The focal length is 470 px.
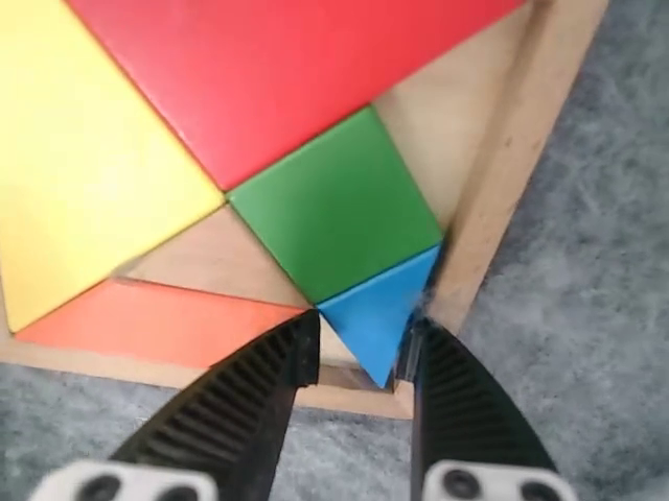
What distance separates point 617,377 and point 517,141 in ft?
0.25

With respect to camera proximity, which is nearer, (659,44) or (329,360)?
(659,44)

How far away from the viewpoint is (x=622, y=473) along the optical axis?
155 millimetres

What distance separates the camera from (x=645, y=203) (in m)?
0.10

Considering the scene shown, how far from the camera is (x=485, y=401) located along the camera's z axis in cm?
9.4

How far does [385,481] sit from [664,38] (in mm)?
146

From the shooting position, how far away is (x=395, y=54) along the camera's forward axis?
93 millimetres

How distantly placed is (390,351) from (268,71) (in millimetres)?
82

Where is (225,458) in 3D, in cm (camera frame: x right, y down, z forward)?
(-1.7, 3.4, 7.7)

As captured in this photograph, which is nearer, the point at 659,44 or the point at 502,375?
the point at 659,44

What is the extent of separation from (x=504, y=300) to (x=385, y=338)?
0.111 ft

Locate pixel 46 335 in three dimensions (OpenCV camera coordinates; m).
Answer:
(-0.084, 0.027, 0.142)

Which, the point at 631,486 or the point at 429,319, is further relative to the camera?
the point at 631,486

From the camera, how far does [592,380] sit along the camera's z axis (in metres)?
0.13

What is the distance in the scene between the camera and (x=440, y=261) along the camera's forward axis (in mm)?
121

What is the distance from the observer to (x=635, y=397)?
13.5 centimetres

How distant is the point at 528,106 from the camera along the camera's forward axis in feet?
0.32

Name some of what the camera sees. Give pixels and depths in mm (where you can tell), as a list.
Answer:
- big red triangle [283,73]: 96 mm
- big yellow triangle [85,177]
- tray [523,137]: 100 mm
- blue triangle [382,303]: 127 mm
- green square [335,204]: 113 mm
